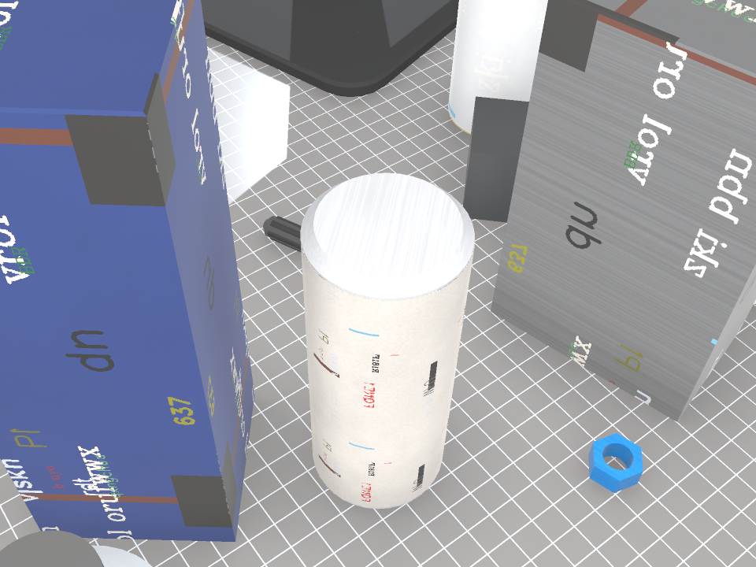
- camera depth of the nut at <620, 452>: 0.369 m.
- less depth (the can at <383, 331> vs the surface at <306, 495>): The can at <383, 331>.
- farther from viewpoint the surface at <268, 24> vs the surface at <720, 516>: The surface at <268, 24>.
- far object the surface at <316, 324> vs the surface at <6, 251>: The surface at <316, 324>.
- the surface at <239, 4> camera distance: 0.575 m.
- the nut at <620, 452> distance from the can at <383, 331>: 0.151 m.
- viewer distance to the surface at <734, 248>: 0.312 m.
